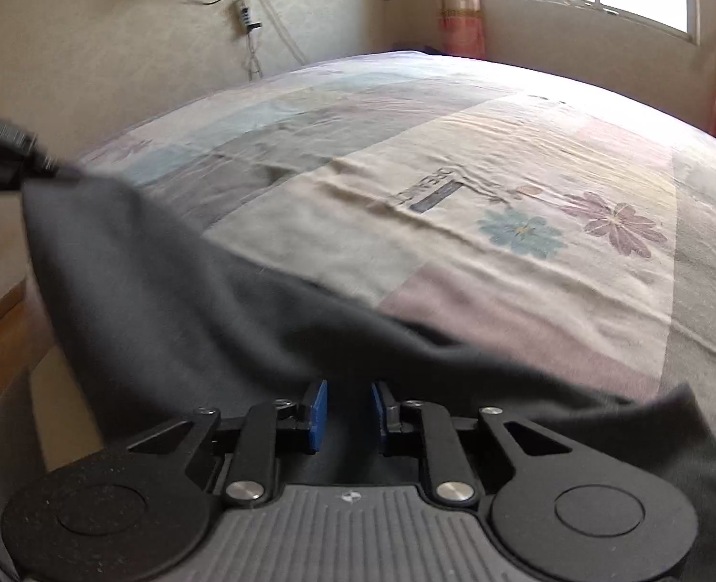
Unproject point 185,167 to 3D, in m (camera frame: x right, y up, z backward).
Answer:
(-0.239, 0.175, -0.435)

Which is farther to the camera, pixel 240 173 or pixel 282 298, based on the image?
pixel 240 173

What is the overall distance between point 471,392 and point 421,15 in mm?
2852

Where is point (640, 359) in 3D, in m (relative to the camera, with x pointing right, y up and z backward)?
(0.167, -0.038, -0.157)

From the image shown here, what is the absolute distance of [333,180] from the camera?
1.092ft

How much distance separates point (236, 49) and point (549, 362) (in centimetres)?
195.4

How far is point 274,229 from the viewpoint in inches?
10.95

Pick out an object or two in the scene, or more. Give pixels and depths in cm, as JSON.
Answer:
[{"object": "dark grey garment", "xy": [182, 312], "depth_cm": 17.1}]

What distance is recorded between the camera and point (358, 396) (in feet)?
0.461

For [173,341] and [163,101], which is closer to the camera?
[173,341]

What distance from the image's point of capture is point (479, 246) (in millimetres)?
246

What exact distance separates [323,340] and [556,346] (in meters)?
0.128

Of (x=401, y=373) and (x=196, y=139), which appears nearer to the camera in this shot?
(x=401, y=373)

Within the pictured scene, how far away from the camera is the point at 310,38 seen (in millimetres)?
1720

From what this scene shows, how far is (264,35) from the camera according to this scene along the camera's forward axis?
4.962 feet

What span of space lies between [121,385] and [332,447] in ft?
0.334

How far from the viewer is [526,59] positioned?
181.4 centimetres

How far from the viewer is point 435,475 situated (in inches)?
2.43
